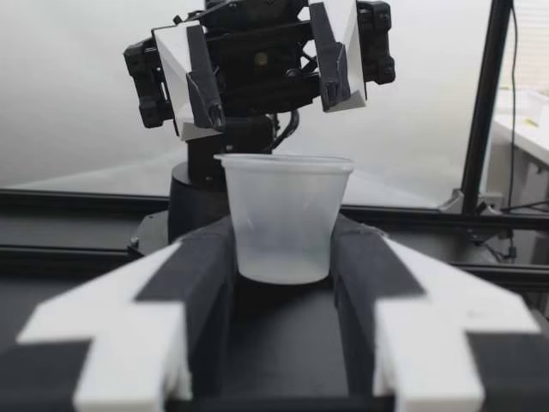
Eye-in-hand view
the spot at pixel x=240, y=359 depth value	0.44 meters
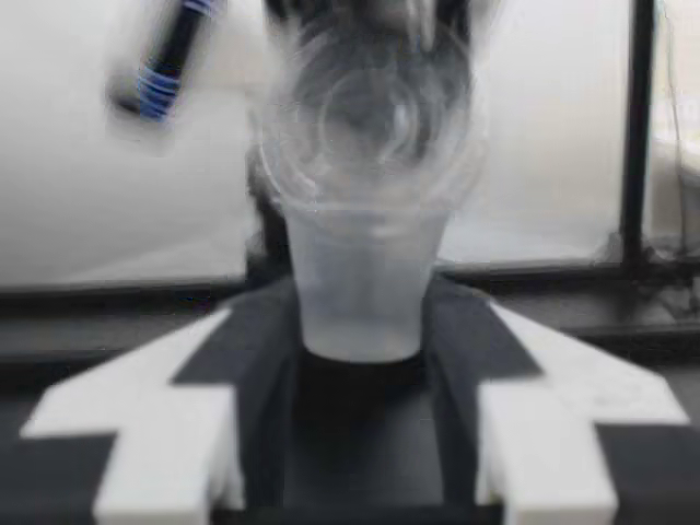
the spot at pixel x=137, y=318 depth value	0.70 meters
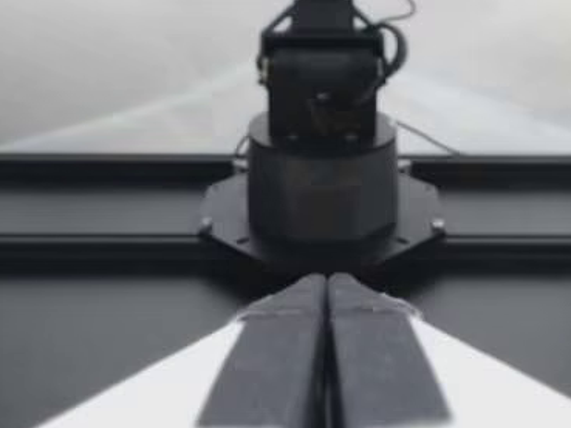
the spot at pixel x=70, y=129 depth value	1.10 meters
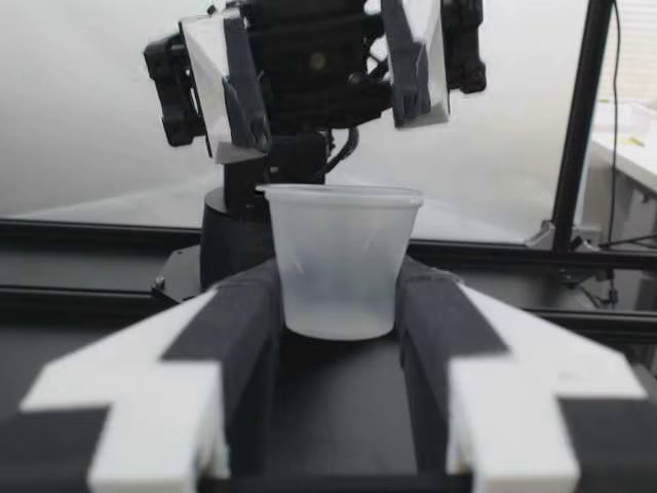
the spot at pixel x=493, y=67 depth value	0.77 meters
